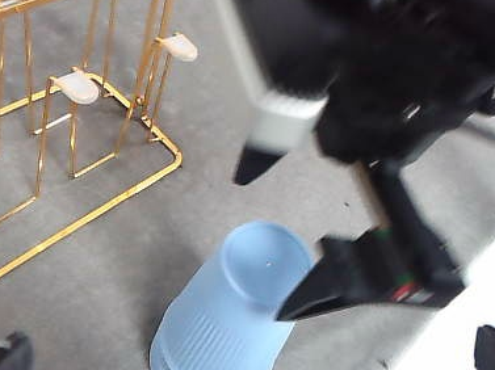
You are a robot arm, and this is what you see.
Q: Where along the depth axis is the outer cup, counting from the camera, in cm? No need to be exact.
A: 35 centimeters
